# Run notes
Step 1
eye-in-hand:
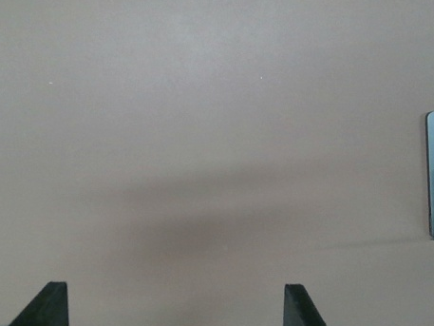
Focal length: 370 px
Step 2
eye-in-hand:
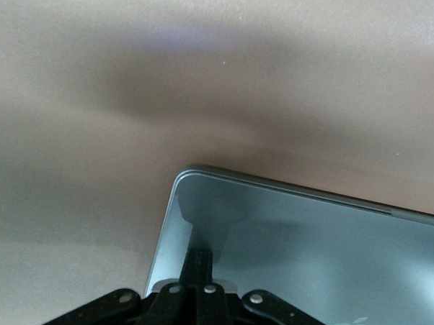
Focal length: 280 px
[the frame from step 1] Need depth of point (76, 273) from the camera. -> 61.4cm
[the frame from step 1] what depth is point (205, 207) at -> 60.0cm
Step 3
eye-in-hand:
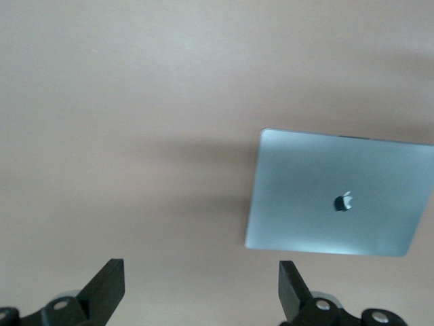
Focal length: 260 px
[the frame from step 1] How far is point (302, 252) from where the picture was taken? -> 61.9cm
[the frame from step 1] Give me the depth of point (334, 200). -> 60.4cm
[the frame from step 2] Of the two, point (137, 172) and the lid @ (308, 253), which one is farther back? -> The lid @ (308, 253)
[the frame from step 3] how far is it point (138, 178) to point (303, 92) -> 28.8cm
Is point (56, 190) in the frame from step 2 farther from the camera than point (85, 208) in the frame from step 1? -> No
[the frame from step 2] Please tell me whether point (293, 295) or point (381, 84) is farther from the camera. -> Point (293, 295)
